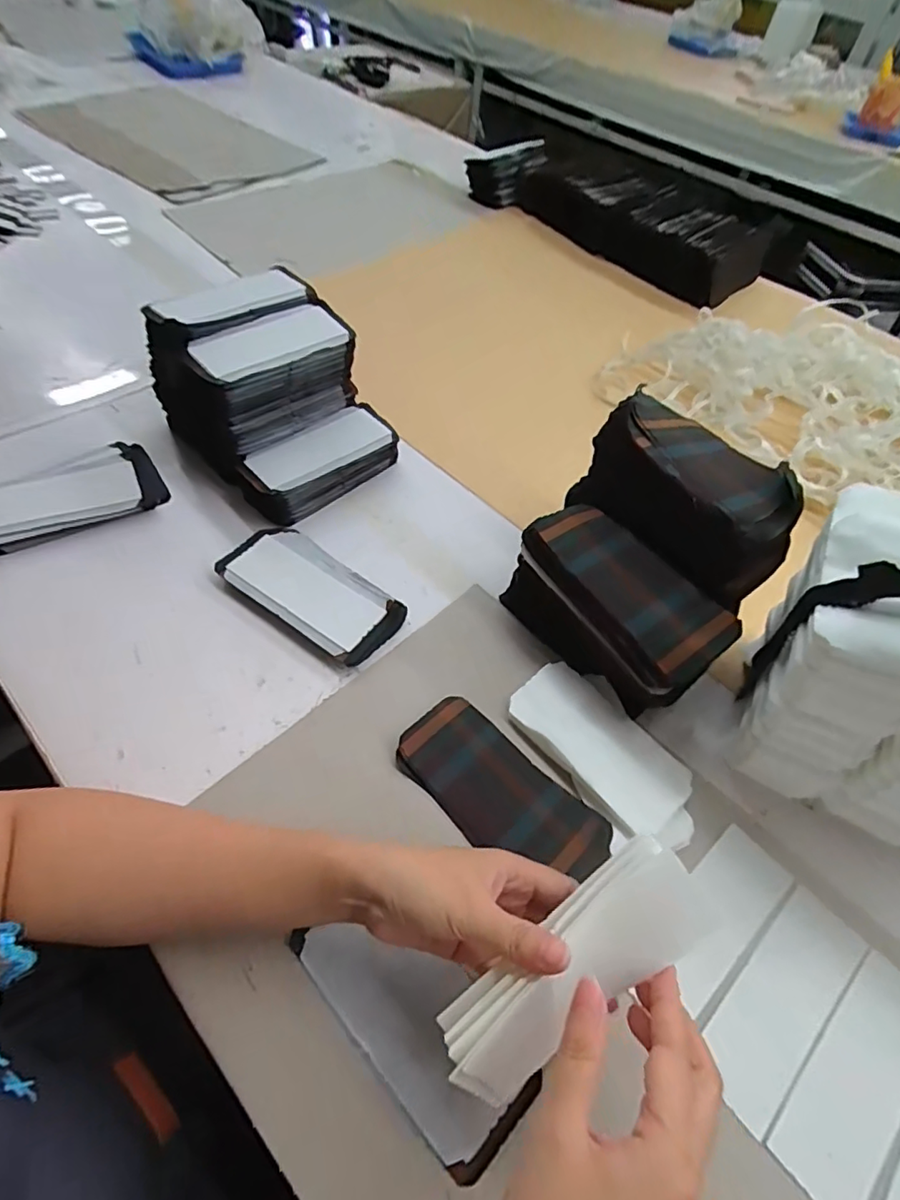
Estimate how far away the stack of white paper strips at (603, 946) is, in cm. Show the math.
Edge pixels: (453, 1085), (686, 870)
True size ≈ 16.7 cm
Apparent size = √((686 - 453)² + (1085 - 870)²) = 317 px
Focal length ≈ 560 px
Depth = focal length · true size / apparent size = 560 · 16.7 / 317 = 29.5 cm
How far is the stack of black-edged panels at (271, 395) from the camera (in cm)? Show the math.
Edge pixels: (225, 283), (319, 511)
True size ≈ 25.5 cm
Apparent size = √((319 - 225)² + (511 - 283)²) = 247 px
Depth = focal length · true size / apparent size = 560 · 25.5 / 247 = 57.8 cm
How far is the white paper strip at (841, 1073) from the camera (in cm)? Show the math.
Edge pixels: (899, 971), (798, 1182)
True size ≈ 14.4 cm
Apparent size = √((899 - 798)² + (1182 - 971)²) = 234 px
Depth = focal length · true size / apparent size = 560 · 14.4 / 234 = 34.5 cm
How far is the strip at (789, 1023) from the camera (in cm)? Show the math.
Edge pixels: (830, 912), (726, 1102)
True size ≈ 14.3 cm
Apparent size = √((830 - 726)² + (1102 - 912)²) = 217 px
Depth = focal length · true size / apparent size = 560 · 14.3 / 217 = 36.9 cm
